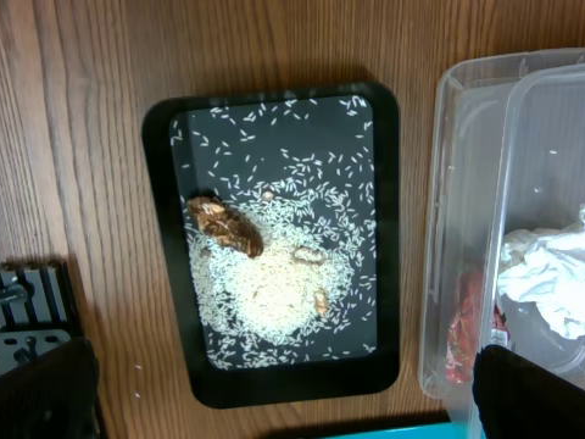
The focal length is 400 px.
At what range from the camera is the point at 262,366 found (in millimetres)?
390

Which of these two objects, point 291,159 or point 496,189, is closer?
point 496,189

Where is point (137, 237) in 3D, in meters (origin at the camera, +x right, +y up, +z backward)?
(-0.136, -0.016, -0.344)

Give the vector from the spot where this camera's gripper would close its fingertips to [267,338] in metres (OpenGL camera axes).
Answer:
(-0.022, -0.080, -0.284)

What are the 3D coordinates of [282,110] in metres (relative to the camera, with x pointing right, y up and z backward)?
(-0.008, 0.087, -0.315)

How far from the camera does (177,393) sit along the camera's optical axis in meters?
0.398

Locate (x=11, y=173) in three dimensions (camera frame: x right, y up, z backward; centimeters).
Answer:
(-23.1, 3.8, -32.1)

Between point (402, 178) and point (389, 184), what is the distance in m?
0.014

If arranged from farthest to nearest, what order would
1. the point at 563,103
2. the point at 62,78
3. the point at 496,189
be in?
the point at 563,103, the point at 62,78, the point at 496,189

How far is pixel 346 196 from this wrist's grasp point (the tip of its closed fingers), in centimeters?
25.5

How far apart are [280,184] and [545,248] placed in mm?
221

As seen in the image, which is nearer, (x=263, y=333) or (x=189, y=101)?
(x=189, y=101)

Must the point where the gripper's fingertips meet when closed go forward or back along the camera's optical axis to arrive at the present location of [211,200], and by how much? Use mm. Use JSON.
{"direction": "forward", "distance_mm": 235}

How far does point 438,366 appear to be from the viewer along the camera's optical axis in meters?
0.393

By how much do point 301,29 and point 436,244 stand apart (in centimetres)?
21.6

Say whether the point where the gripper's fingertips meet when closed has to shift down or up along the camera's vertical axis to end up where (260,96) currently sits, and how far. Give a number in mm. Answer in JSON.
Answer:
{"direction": "up", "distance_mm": 130}

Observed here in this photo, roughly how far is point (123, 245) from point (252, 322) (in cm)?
13.6

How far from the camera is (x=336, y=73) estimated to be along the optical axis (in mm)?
312

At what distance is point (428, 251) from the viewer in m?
0.363

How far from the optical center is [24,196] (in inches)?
12.90

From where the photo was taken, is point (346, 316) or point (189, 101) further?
point (346, 316)

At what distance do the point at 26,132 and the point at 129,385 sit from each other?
0.255 meters

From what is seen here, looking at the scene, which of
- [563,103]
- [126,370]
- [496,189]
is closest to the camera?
[496,189]

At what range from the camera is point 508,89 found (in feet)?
0.897

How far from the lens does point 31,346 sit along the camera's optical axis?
342 mm

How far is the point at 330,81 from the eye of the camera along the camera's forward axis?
31.4 centimetres

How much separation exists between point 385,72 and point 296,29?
0.077 meters
